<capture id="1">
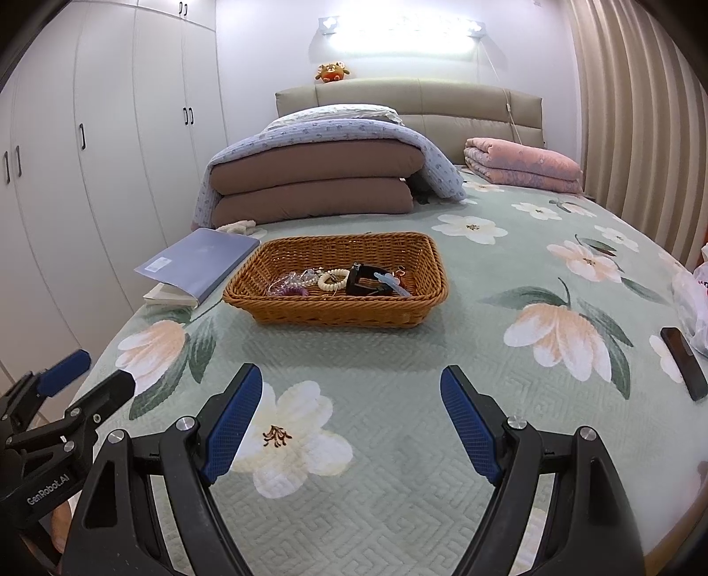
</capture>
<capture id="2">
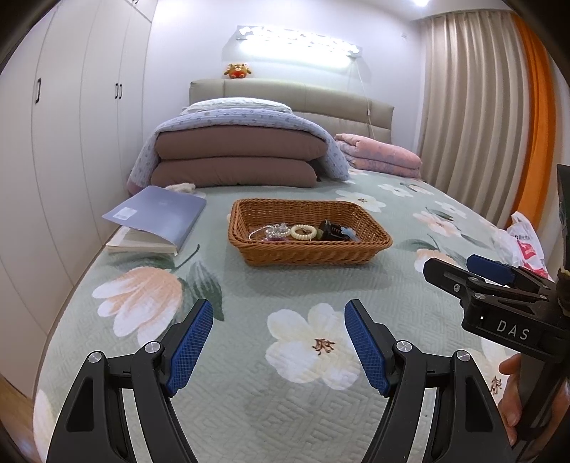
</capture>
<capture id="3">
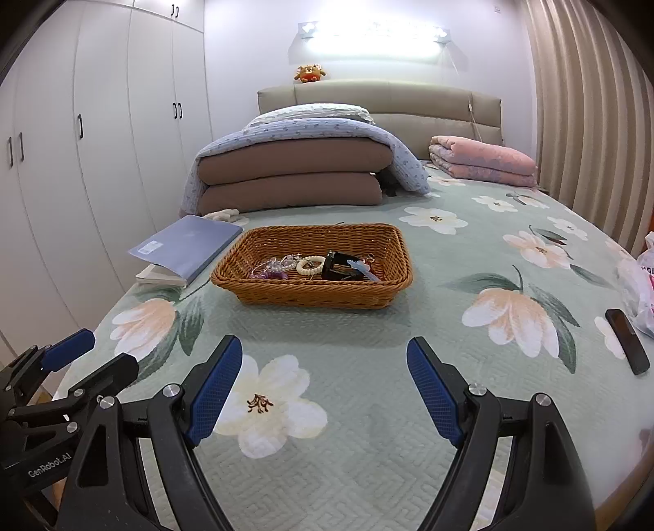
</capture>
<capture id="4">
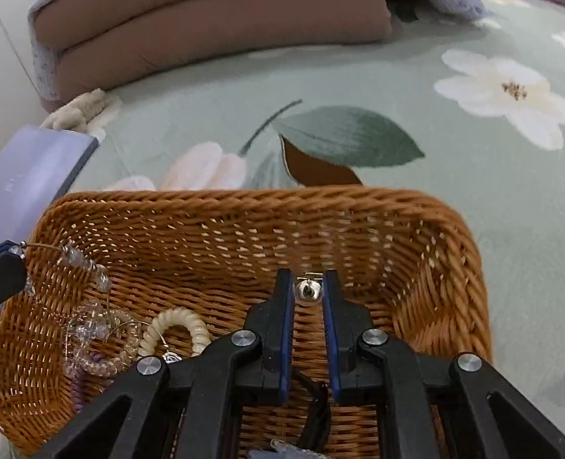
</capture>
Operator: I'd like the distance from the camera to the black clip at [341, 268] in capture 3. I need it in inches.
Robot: 15.2 inches
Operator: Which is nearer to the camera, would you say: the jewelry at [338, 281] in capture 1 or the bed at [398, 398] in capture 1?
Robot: the bed
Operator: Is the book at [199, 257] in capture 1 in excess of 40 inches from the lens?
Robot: no
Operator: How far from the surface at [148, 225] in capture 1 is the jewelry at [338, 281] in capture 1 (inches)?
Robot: 50.1 inches
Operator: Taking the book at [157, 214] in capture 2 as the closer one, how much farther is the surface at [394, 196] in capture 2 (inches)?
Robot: 17.1 inches
